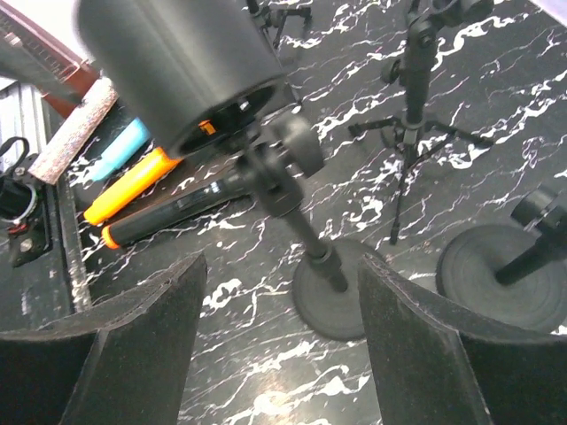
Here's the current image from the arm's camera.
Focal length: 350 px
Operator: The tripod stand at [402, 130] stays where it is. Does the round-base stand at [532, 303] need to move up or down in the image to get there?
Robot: up
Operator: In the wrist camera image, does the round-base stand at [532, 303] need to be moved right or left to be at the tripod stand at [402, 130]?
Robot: left
